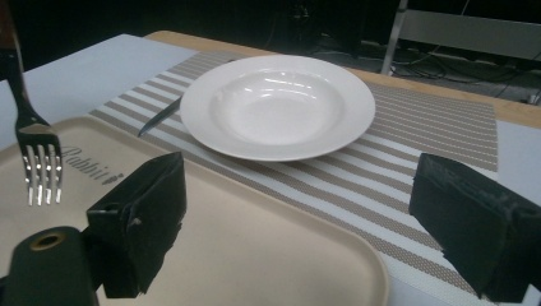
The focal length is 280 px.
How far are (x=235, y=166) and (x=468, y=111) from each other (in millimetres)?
297

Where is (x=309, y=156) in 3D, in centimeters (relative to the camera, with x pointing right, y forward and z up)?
(3.3, 23.6, -0.3)

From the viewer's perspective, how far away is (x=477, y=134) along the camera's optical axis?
0.31m

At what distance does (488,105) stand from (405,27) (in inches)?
52.48

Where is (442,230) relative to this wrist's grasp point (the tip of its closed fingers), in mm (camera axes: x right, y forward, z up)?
(39, -35, -15)

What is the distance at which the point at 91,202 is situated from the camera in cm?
24.7

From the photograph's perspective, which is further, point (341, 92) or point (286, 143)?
point (341, 92)

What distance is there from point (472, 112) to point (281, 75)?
9.62 inches

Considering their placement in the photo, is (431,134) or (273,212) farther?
(431,134)

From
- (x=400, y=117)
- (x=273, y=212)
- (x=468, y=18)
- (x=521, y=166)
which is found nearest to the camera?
(x=273, y=212)

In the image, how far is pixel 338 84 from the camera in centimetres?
33.9

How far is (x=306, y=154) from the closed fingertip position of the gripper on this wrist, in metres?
0.13

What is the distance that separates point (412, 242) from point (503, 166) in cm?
14.2

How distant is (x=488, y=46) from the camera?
51.77 inches

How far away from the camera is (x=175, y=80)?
0.42m

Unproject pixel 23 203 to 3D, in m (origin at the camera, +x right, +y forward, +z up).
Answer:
(-0.223, 0.249, -0.046)

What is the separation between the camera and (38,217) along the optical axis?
9.31 inches

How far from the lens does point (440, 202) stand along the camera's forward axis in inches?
3.02

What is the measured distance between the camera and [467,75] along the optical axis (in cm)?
166.2

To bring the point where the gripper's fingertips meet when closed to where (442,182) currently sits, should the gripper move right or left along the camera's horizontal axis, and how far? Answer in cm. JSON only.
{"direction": "right", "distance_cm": 3.8}

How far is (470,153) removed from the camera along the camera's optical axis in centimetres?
28.5

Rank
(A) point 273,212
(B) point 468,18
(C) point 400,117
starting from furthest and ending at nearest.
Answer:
1. (B) point 468,18
2. (C) point 400,117
3. (A) point 273,212

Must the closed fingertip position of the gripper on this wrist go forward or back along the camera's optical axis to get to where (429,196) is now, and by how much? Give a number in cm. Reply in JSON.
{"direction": "back", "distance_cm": 3.2}

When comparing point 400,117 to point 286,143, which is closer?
point 286,143

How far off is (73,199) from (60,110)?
7.22 inches

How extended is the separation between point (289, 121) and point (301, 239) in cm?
14.8

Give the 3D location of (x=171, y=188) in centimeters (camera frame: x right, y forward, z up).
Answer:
(-2.8, 7.9, -1.0)
